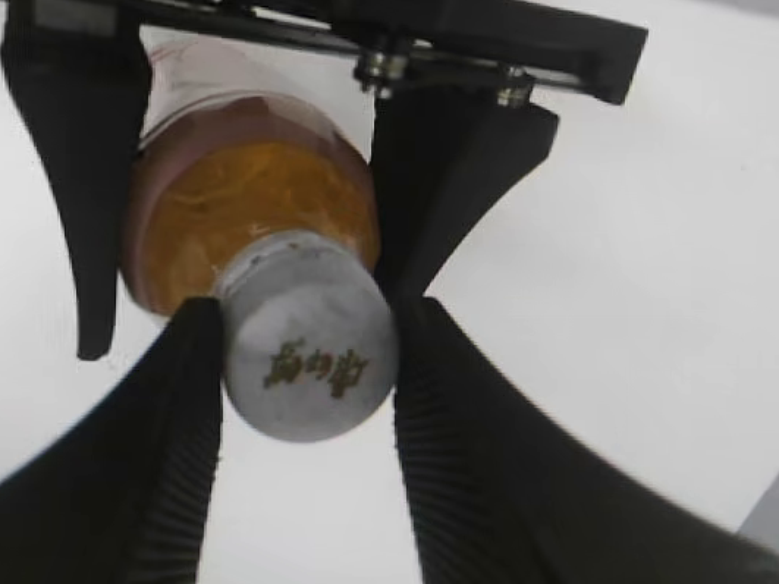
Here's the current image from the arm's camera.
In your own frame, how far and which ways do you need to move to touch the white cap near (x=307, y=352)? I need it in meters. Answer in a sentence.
The three-part move needed to put the fingertips on the white cap near (x=307, y=352) is 0.00 metres left, 0.01 metres up and 0.01 metres back.
